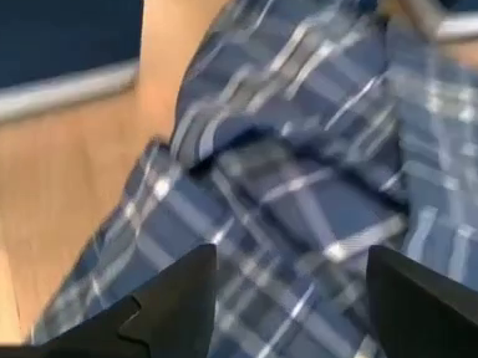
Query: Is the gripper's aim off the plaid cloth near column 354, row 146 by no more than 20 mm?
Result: no
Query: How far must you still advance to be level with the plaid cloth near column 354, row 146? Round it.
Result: 0.07 m
